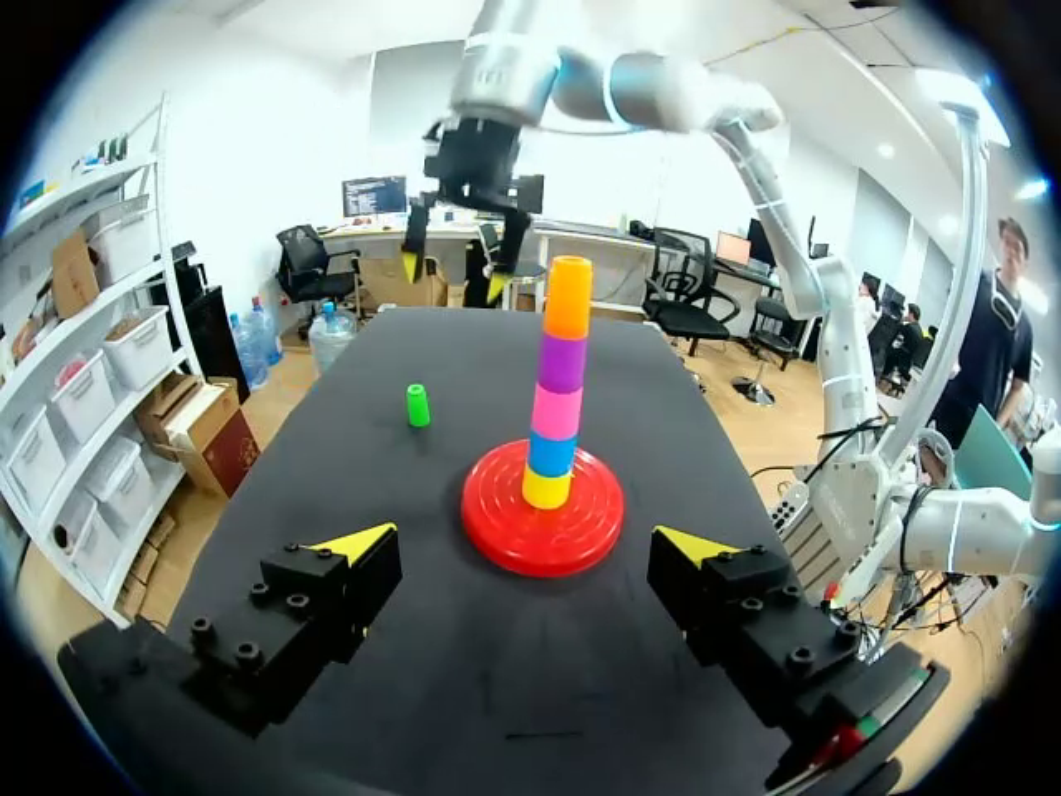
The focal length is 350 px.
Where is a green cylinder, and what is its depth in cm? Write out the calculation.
Position in the image: (418, 405)
Endpoints: (415, 383), (420, 428)
Span in pixels = √((420 − 415)² + (428 − 383)²) = 45 px
Physical span ≈ 6.3 cm
Distance = focal length × physical span ÷ span in pixels = 350 × 6.3 ÷ 45 = 49.0 cm
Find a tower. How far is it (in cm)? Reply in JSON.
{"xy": [557, 373], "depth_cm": 27.6}
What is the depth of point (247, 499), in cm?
31.7
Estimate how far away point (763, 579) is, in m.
0.064
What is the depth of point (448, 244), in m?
2.703
